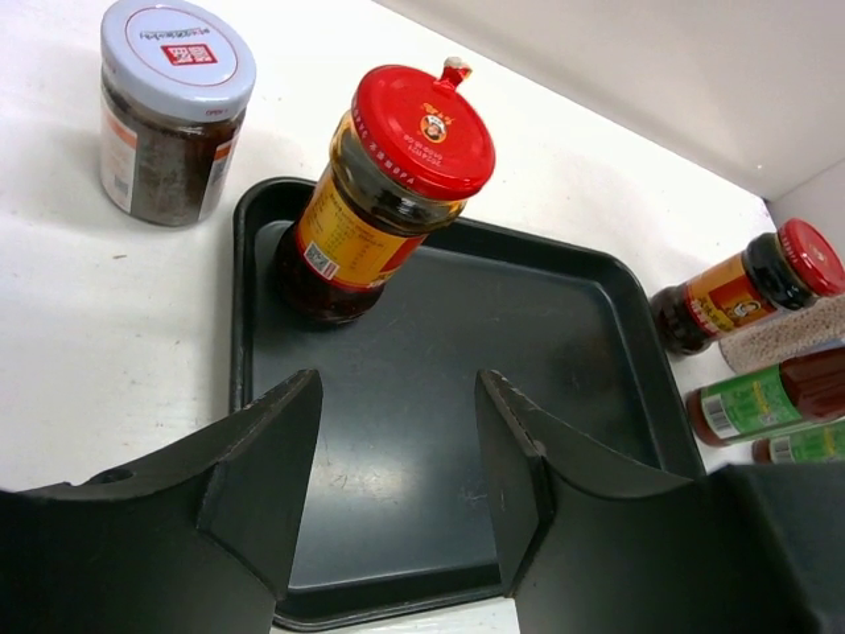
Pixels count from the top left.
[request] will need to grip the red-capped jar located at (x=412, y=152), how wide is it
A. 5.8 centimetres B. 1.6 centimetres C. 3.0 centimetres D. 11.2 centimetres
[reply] A
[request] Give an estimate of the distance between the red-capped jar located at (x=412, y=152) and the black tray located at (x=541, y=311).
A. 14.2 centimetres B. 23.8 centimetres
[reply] B
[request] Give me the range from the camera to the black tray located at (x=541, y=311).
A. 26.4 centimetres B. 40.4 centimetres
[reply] B
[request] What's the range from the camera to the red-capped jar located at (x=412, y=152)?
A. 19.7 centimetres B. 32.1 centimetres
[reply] A
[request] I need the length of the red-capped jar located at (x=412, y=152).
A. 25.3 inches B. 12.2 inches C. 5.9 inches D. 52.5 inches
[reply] C
